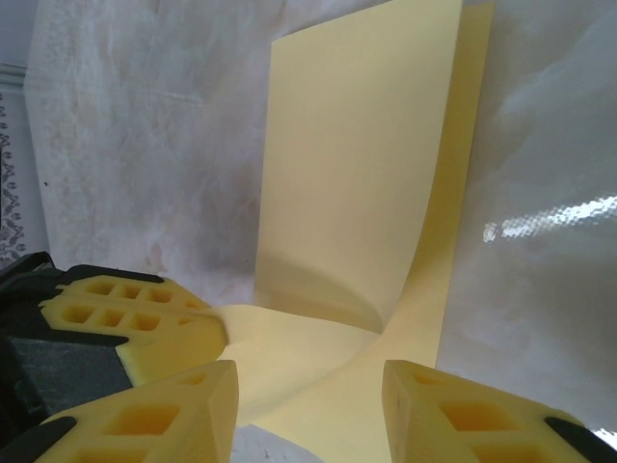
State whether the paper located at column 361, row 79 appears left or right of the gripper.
Right.

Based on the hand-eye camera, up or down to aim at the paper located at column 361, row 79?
Up.

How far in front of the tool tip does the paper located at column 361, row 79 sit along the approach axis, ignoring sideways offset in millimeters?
84mm.

